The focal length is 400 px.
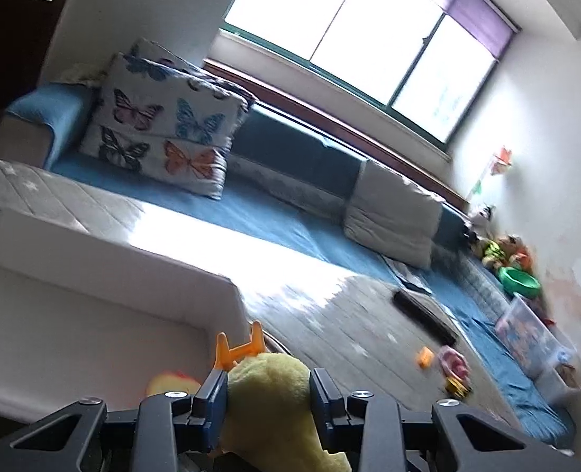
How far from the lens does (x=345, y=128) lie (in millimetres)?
2325

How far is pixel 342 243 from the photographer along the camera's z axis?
6.359 ft

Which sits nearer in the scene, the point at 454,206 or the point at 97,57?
the point at 97,57

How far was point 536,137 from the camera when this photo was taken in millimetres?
2277

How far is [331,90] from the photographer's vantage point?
8.470ft

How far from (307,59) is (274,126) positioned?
977mm

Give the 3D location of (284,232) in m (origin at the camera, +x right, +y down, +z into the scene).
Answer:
(-0.023, -0.017, 1.679)

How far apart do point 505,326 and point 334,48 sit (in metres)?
2.10

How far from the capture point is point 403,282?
6.146 feet

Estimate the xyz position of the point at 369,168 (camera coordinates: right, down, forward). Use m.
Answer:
(0.424, -0.372, 2.088)

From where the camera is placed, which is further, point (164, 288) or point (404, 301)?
point (404, 301)

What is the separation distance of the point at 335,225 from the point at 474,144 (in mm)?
1532

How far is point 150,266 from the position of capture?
1.149 ft

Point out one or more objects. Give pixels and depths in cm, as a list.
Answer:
- white box (55, 251): 31.6 cm

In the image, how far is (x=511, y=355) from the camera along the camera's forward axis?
68.80 inches

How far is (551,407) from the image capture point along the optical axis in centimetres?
149.0

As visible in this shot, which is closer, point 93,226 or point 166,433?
point 166,433

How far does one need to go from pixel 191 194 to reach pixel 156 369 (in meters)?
1.27
